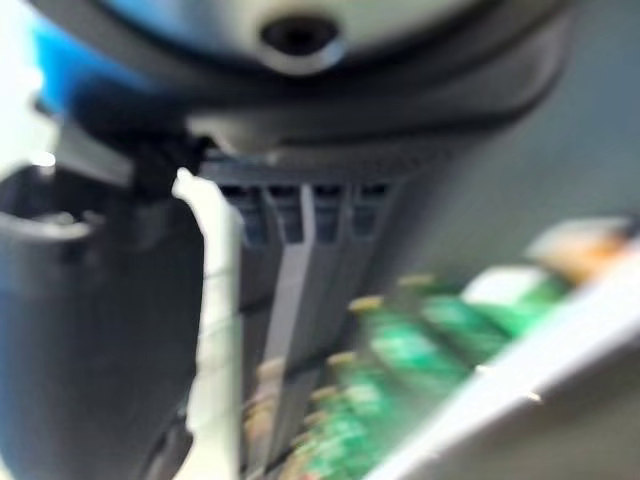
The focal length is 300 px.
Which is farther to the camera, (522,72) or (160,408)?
(160,408)

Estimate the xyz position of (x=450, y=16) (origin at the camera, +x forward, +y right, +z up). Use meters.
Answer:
(0.044, 0.019, 0.034)

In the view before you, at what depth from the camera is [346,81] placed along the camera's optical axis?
50 mm

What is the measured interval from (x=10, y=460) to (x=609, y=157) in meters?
0.349

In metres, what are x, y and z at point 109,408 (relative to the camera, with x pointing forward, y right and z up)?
(0.062, -0.043, -0.033)

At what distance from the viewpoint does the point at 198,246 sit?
6.7 centimetres

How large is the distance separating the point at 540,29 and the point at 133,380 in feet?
0.315

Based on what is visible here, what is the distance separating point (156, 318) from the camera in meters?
0.062

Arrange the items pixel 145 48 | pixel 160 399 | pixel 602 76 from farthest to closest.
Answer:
pixel 602 76, pixel 160 399, pixel 145 48

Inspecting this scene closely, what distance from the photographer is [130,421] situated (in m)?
0.067

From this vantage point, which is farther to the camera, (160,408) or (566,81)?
(566,81)

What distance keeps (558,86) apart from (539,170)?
0.066 m

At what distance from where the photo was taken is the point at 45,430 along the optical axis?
0.195 ft

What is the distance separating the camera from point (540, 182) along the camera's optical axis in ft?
0.853

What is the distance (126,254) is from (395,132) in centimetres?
5.3

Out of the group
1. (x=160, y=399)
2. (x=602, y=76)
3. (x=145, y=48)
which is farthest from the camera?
(x=602, y=76)

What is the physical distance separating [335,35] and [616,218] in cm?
30.2

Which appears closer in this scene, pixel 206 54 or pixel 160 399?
pixel 206 54

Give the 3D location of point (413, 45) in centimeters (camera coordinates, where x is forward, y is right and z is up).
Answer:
(4.7, 1.5, 3.2)

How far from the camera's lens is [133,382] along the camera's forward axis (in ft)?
0.207

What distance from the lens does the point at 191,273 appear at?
0.217 ft

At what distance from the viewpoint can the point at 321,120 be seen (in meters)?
0.052
